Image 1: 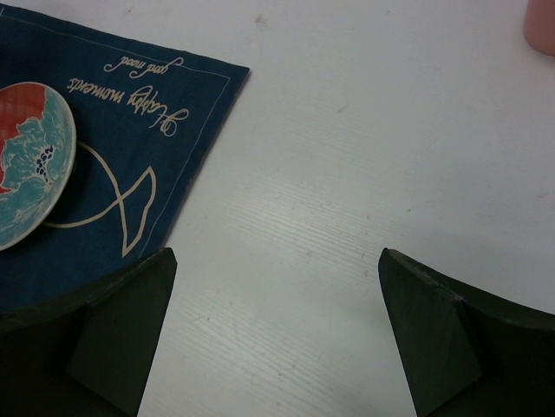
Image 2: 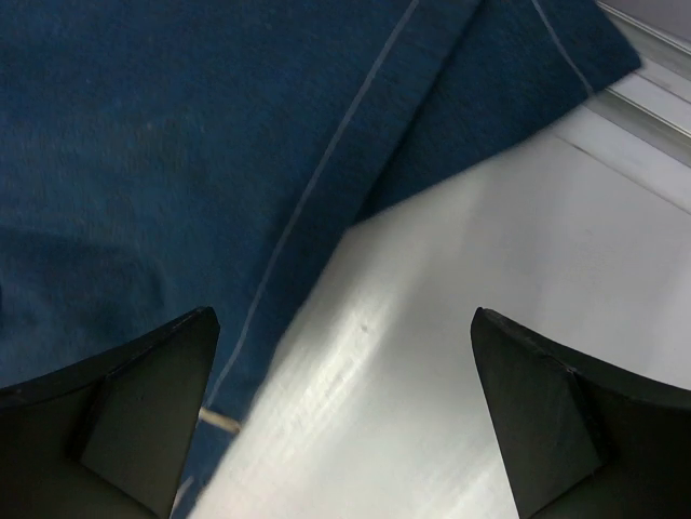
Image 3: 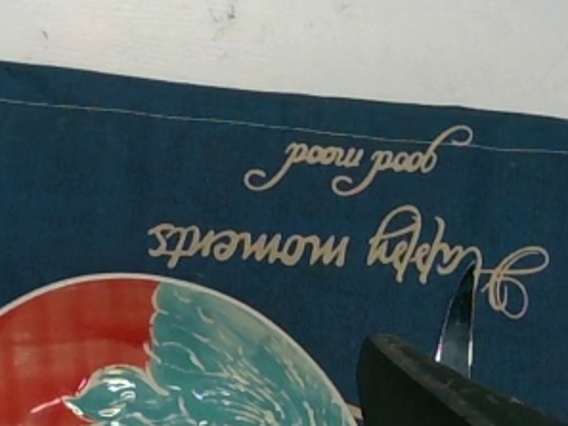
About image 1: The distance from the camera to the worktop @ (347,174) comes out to 0.321 m.
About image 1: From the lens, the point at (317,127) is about 0.340 m away.
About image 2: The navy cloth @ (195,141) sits 0.192 m from the camera.
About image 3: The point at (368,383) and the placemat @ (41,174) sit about 0.250 m from each other.
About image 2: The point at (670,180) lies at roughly 0.155 m from the camera.
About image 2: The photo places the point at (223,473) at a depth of 0.207 m.
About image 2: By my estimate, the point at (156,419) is 0.103 m from the camera.
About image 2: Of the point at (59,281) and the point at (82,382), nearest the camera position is the point at (82,382).
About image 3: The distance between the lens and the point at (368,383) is 0.145 m.
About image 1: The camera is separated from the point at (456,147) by 0.302 m.
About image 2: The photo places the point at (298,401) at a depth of 0.195 m.
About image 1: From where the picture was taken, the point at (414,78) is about 0.327 m away.
